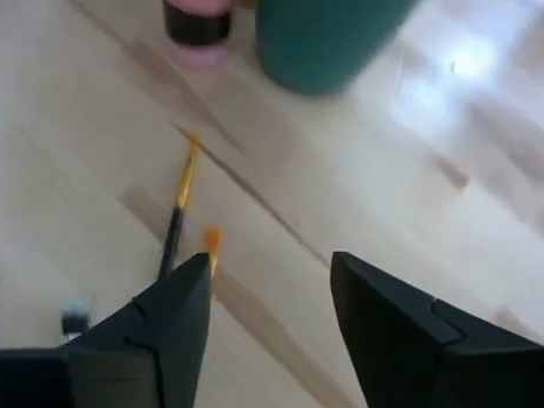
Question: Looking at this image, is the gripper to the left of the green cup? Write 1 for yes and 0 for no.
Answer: 1

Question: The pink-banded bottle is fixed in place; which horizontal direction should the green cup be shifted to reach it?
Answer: left

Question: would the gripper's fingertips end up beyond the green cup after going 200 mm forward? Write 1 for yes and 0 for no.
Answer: 1

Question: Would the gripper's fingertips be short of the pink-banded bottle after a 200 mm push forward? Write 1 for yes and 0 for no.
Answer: 0

